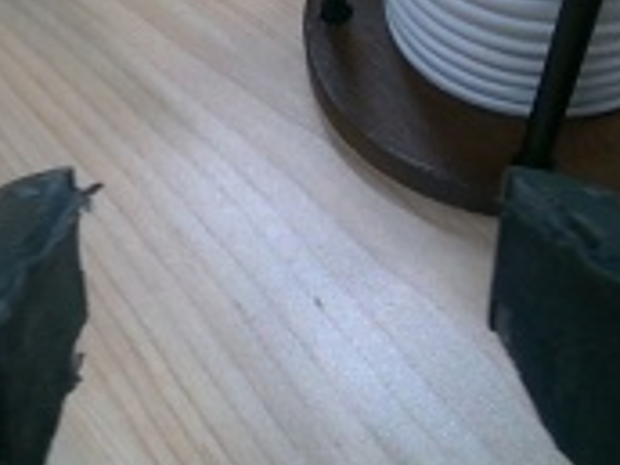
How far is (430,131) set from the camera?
0.185 metres

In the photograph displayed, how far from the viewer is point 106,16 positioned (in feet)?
0.742

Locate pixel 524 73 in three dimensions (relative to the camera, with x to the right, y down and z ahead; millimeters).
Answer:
(46, -35, 173)

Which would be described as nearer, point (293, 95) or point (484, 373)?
point (484, 373)

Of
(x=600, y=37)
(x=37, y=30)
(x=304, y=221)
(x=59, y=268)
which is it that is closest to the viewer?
(x=59, y=268)

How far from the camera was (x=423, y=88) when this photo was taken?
0.191 metres

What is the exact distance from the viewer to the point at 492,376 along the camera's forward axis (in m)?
0.168

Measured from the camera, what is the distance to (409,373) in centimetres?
17.0

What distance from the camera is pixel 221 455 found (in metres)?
0.163

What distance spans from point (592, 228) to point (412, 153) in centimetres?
10.1

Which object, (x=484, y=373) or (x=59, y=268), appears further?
(x=484, y=373)

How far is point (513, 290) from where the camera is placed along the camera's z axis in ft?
0.316

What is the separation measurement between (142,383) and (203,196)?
0.161 feet

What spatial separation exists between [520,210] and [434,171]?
0.088 m

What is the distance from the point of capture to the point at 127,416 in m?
0.168

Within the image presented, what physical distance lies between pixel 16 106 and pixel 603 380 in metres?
0.180

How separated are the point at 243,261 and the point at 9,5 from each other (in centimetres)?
11.9

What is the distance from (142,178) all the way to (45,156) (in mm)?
29

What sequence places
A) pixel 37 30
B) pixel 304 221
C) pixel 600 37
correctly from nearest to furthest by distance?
pixel 600 37, pixel 304 221, pixel 37 30

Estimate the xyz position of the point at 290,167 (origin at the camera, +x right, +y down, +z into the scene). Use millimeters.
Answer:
(-5, -16, 196)

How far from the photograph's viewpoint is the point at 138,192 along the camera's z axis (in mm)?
195

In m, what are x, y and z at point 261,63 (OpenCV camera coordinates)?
(-0.014, -0.047, 0.213)

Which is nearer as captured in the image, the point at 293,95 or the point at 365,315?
the point at 365,315
